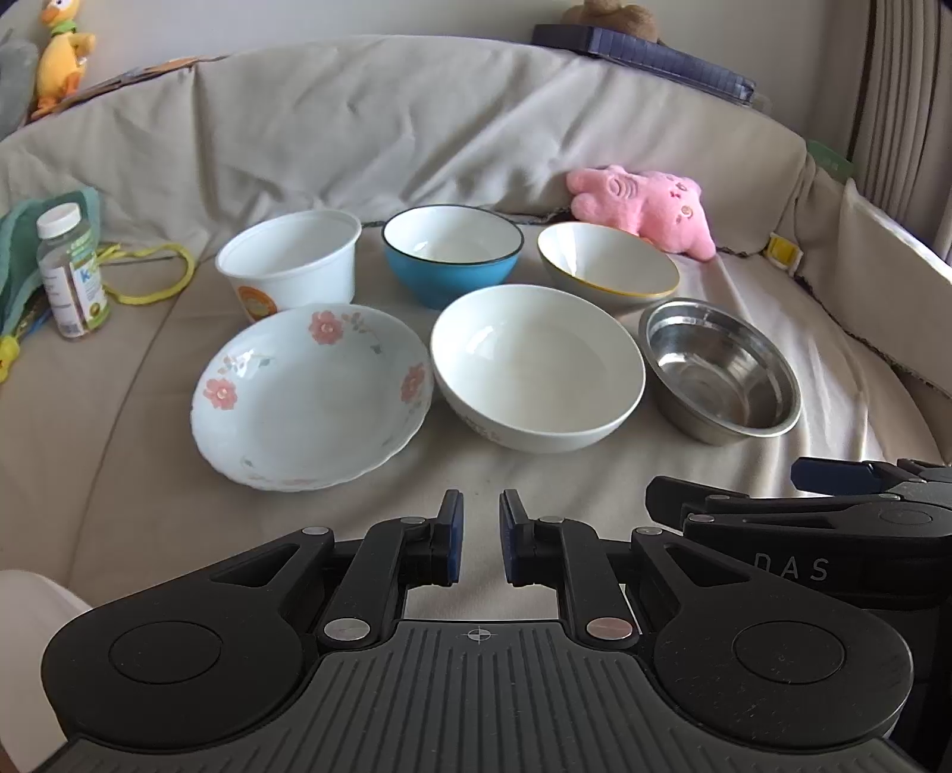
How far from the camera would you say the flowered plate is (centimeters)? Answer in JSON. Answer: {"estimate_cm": 34.2}
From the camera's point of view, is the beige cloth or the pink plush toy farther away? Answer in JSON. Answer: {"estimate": "pink plush toy"}
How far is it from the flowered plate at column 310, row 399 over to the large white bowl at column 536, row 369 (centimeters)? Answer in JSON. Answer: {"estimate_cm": 19.3}
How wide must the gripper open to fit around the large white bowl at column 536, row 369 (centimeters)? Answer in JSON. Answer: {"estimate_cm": 15.6}
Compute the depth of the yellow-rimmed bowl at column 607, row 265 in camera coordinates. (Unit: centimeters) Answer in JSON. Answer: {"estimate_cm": 48.4}
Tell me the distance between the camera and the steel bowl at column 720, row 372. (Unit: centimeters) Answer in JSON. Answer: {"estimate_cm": 41.0}
